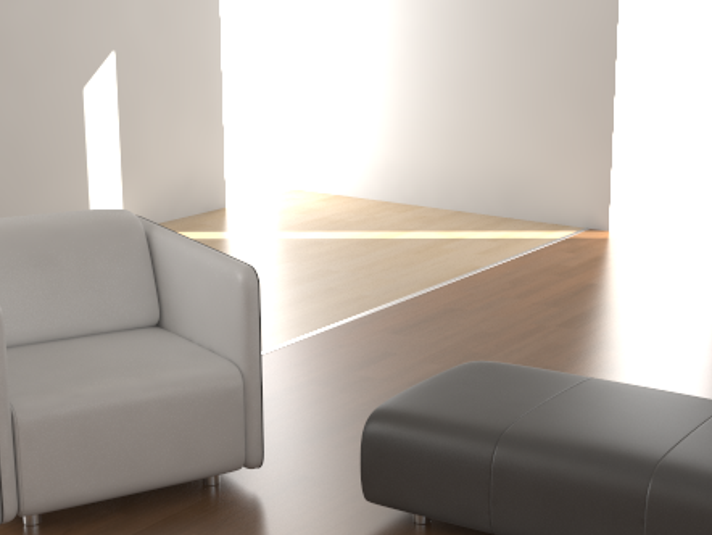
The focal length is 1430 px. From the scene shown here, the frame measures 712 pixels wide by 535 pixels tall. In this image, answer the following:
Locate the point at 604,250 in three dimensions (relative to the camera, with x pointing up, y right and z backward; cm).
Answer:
(9, 128, -731)

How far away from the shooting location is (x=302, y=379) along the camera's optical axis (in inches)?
206

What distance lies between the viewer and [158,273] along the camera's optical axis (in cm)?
457

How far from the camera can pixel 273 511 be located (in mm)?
4049

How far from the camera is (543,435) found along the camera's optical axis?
144 inches

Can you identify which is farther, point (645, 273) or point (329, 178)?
point (329, 178)

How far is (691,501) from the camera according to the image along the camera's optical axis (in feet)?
11.0

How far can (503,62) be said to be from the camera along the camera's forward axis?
7963 mm

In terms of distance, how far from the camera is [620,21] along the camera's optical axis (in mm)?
7541

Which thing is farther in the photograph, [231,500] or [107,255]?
[107,255]

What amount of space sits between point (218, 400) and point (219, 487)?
307 mm

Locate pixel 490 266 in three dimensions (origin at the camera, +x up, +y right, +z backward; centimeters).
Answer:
(0, 66, -695)

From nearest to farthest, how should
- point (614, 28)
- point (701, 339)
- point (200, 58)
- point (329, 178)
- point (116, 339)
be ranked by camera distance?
point (116, 339)
point (701, 339)
point (614, 28)
point (200, 58)
point (329, 178)

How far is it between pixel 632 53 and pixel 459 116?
1.07 m

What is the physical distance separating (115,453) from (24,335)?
0.60 meters

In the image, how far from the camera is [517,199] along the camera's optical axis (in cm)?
807

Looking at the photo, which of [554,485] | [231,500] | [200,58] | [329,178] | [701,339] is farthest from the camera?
[329,178]

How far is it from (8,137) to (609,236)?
10.1 ft

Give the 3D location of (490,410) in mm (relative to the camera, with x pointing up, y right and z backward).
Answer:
(-384, 361, -3827)

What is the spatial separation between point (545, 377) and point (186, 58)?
14.3 ft

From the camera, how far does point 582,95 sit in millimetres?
7718

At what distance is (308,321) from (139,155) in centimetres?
215
